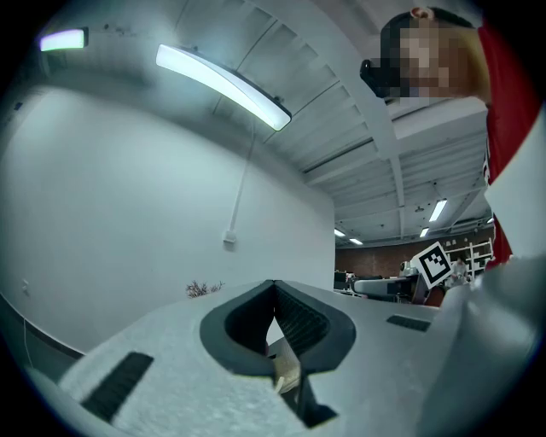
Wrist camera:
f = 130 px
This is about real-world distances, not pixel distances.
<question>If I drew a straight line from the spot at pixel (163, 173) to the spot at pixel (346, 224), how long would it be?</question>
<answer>4.64 metres</answer>
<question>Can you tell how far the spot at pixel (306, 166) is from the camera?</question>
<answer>1.90 metres</answer>
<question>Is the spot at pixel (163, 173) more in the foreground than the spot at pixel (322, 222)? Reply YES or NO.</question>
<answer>YES</answer>
